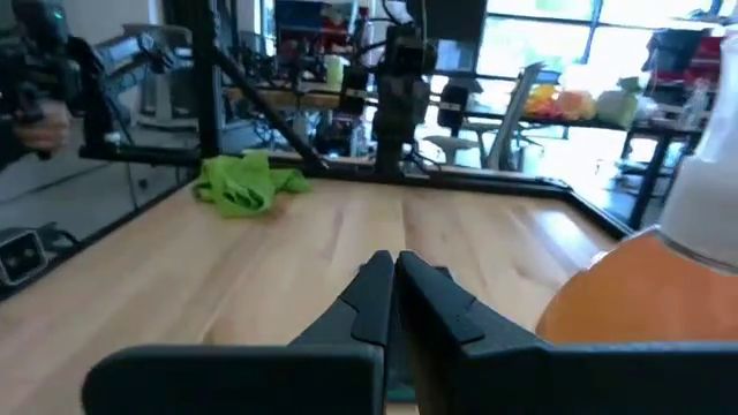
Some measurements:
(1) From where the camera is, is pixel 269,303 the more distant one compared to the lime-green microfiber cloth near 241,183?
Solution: no
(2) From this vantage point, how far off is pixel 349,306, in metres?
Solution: approximately 0.072 metres
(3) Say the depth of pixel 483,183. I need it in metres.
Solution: approximately 0.762 metres
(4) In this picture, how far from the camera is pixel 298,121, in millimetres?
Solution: approximately 2832 millimetres
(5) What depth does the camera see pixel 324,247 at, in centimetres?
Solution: approximately 50.1 centimetres
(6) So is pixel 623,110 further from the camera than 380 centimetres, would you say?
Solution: no
